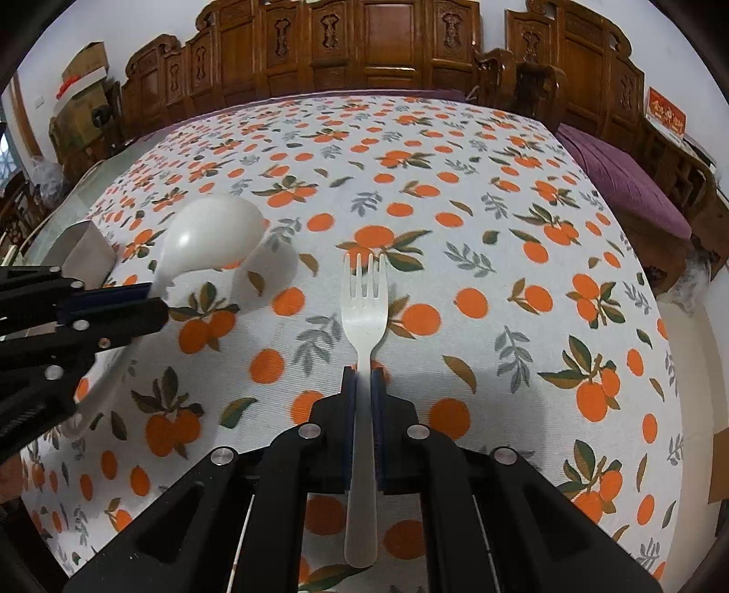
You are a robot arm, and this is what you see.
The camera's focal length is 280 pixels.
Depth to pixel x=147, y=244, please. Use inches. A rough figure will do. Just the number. 9
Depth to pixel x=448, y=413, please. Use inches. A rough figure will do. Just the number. 5
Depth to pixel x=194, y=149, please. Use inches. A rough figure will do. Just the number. 14
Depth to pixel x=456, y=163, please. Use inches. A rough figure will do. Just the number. 10
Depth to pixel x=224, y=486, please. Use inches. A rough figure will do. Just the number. 2
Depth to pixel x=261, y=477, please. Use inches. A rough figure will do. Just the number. 2
